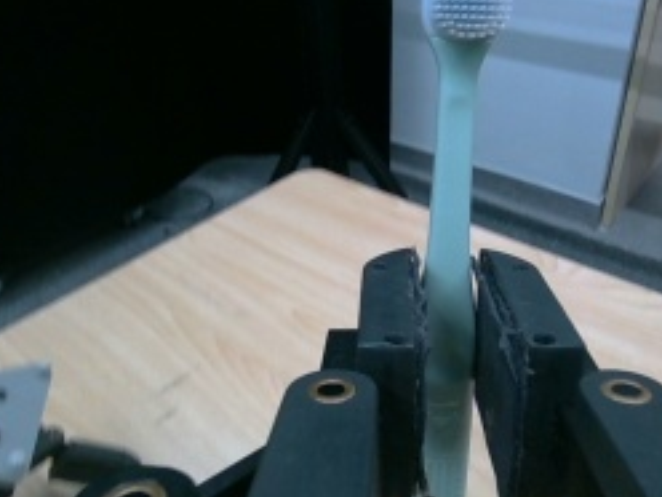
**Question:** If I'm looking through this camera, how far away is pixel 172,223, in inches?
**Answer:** 67.2 inches.

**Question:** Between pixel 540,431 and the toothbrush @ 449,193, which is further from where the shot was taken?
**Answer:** The toothbrush @ 449,193.

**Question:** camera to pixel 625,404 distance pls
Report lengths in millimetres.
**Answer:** 63 millimetres.

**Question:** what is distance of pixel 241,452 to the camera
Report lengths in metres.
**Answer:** 0.345 metres.

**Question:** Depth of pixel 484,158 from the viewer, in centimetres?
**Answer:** 169.2 centimetres.

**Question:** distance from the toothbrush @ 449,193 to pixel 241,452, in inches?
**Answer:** 11.3 inches.

